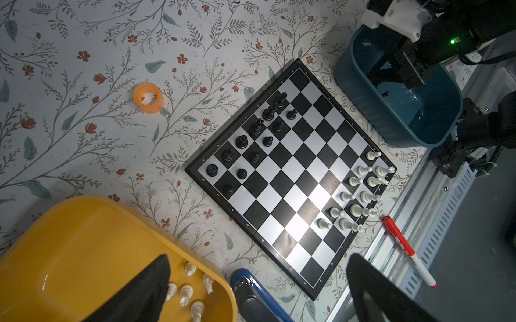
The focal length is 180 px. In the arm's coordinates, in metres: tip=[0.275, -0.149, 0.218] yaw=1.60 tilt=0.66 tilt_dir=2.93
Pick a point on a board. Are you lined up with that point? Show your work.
Board: pixel (289, 190)
Spot straight below the gripper: (234, 218)
Gap right in the picture ≈ 0.091 m
Gap up in the picture ≈ 0.040 m
Picture right, in the arm's axes = (cos(yaw), sin(yaw)) = (cos(1.60), sin(1.60)) = (-0.029, 1.000)
Picture up, in the arm's axes = (-sin(yaw), cos(yaw)) = (-1.000, -0.029)
Move = gap right × picture right + gap up × picture up = 0.091 × (-0.029, 1.000) + 0.040 × (-1.000, -0.029) = (-0.043, 0.090) m
Target = tip + move = (0.275, -0.149) + (-0.043, 0.090) = (0.232, -0.059) m
Length of the move = √((-0.043)² + 0.090²) = 0.100 m
Lined up (within 0.02 m)? 0.100 ≥ 0.02, so no
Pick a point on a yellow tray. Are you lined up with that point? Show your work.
Yellow tray: pixel (92, 243)
Spot straight below the gripper: (234, 218)
Gap right in the picture ≈ -0.192 m
Gap up in the picture ≈ -0.025 m
Picture right, in the arm's axes = (cos(yaw), sin(yaw)) = (cos(1.60), sin(1.60)) = (-0.029, 1.000)
Picture up, in the arm's axes = (-sin(yaw), cos(yaw)) = (-1.000, -0.029)
Move = gap right × picture right + gap up × picture up = -0.192 × (-0.029, 1.000) + (-0.025) × (-1.000, -0.029) = (0.031, -0.191) m
Target = tip + move = (0.275, -0.149) + (0.031, -0.191) = (0.306, -0.340) m
Length of the move = √(0.031² + (-0.191)²) = 0.193 m
Lined up (within 0.02 m)? 0.193 ≥ 0.02, so no
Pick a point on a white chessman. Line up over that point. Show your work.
White chessman: pixel (380, 171)
Spot straight below the gripper: (234, 218)
Gap right in the picture ≈ 0.275 m
Gap up in the picture ≈ 0.072 m
Picture right, in the arm's axes = (cos(yaw), sin(yaw)) = (cos(1.60), sin(1.60)) = (-0.029, 1.000)
Picture up, in the arm's axes = (-sin(yaw), cos(yaw)) = (-1.000, -0.029)
Move = gap right × picture right + gap up × picture up = 0.275 × (-0.029, 1.000) + 0.072 × (-1.000, -0.029) = (-0.080, 0.273) m
Target = tip + move = (0.275, -0.149) + (-0.080, 0.273) = (0.195, 0.124) m
Length of the move = √((-0.080)² + 0.273²) = 0.284 m
Lined up before the move (within 0.02 m)? 0.284 ≥ 0.02, so no
